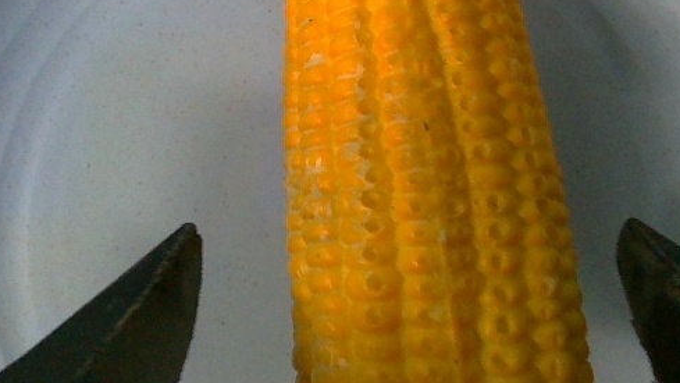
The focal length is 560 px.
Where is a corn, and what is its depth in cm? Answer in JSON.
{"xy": [438, 318], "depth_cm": 7.8}
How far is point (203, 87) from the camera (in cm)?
13.1
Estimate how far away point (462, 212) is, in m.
0.082
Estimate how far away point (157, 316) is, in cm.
8.1
